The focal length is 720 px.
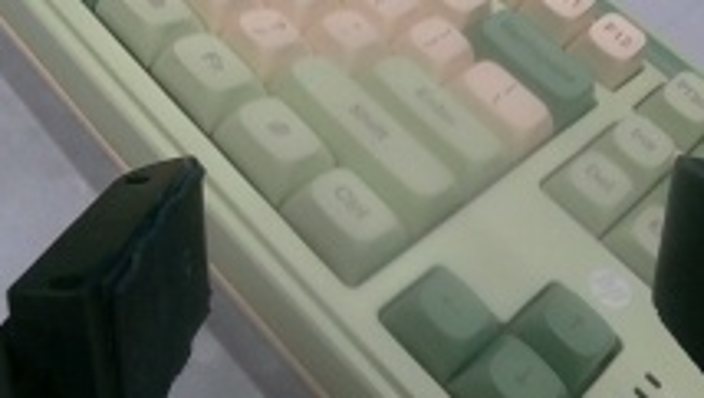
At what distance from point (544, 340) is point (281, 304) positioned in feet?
0.174

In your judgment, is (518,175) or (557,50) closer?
(518,175)

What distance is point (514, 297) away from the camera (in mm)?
152

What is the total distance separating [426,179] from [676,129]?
8.1 centimetres

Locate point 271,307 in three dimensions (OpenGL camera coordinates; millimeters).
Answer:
(-16, -22, -147)

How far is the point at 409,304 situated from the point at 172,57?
0.076 meters

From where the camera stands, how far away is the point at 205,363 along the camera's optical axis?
0.492 ft

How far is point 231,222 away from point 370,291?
3.2cm

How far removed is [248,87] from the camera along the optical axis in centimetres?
16.1

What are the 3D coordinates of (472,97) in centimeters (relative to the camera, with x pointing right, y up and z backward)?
(3.0, 2.6, -17.8)

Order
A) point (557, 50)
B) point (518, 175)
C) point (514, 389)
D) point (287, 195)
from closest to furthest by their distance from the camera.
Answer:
point (514, 389) → point (287, 195) → point (518, 175) → point (557, 50)

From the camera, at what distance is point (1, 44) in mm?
186

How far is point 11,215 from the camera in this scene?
0.519ft

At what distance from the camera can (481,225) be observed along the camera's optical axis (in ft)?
0.528

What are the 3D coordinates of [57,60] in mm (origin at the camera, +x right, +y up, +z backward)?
(-70, 33, -171)

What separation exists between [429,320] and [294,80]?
6.4 centimetres

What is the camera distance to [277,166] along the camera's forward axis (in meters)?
0.151

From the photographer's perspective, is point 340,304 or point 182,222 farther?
point 340,304

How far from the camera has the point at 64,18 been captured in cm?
17.0

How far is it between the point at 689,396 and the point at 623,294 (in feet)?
0.081

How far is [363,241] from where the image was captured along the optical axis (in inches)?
5.67

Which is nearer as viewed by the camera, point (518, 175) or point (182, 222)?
point (182, 222)

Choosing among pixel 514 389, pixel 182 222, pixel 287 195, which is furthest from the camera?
pixel 287 195
